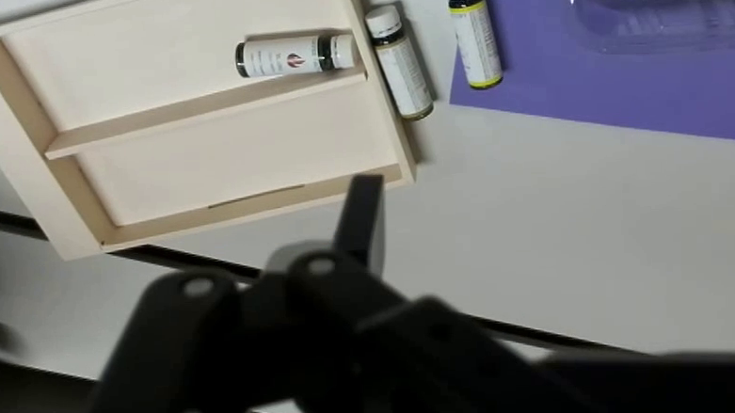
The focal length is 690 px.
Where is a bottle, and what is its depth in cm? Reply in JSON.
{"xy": [391, 43], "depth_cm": 45.2}
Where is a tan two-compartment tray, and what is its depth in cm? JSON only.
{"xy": [150, 147], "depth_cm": 51.1}
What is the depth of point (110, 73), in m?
0.484
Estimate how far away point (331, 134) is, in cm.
50.2
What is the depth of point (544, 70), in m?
0.479
